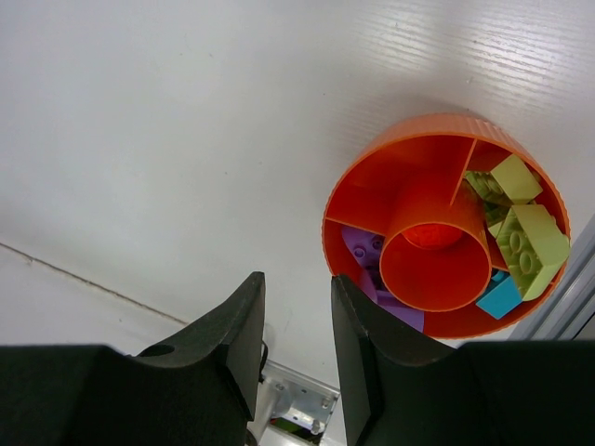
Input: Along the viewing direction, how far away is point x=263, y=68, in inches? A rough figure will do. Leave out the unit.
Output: 12
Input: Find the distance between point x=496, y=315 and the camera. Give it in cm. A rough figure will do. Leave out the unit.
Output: 24
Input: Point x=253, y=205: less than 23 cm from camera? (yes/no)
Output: no
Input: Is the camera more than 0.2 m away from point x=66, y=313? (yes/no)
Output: yes
